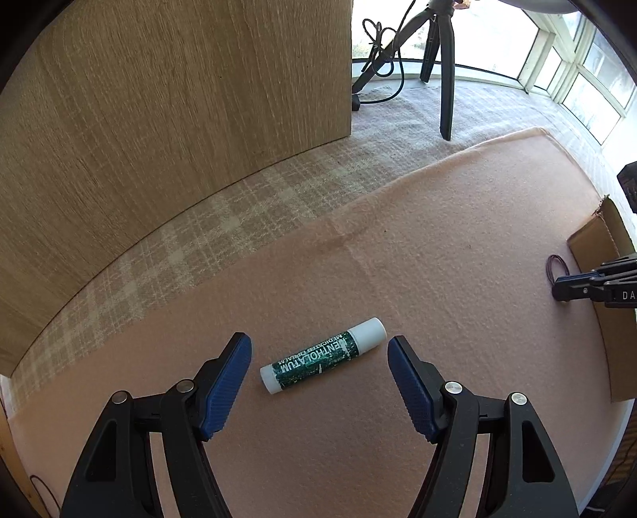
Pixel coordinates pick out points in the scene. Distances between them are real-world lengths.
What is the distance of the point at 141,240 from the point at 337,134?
18.7cm

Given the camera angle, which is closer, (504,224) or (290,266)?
(290,266)

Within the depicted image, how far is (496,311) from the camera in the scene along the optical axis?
0.140 metres

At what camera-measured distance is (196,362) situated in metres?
0.124

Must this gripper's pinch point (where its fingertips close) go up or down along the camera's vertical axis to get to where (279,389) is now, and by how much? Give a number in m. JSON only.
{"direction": "down", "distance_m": 0.023}

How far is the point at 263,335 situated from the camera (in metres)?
0.133

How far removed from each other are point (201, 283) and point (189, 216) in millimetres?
58

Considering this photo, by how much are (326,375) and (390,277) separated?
70 millimetres

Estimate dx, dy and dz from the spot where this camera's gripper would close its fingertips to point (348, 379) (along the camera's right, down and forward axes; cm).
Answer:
(1.6, 2.3, -0.6)

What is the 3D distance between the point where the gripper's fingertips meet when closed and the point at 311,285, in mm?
31

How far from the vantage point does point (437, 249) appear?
15.7 centimetres

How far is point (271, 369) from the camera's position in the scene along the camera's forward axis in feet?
0.368

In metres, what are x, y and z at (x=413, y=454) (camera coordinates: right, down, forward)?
(0.054, 0.105, 0.106)

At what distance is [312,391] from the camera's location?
121 millimetres

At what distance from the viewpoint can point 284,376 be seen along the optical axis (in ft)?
0.363

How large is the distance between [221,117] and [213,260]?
0.322 ft

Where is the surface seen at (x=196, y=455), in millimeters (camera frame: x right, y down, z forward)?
(-32, 47, 44)

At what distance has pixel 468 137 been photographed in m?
0.223

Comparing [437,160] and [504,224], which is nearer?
[504,224]

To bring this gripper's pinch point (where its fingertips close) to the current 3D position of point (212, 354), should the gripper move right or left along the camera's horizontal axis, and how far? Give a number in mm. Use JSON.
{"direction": "left", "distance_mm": 62}

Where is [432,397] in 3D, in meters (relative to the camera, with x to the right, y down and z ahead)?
(0.037, 0.042, 0.068)

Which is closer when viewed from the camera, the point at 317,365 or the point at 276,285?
the point at 317,365

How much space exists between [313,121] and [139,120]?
13.2 centimetres

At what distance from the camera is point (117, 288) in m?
0.139

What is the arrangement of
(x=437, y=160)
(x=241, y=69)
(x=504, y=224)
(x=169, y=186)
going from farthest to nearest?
(x=437, y=160) > (x=504, y=224) > (x=169, y=186) > (x=241, y=69)

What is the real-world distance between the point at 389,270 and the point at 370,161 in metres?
0.101

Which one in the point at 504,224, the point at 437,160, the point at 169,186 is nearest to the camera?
the point at 169,186
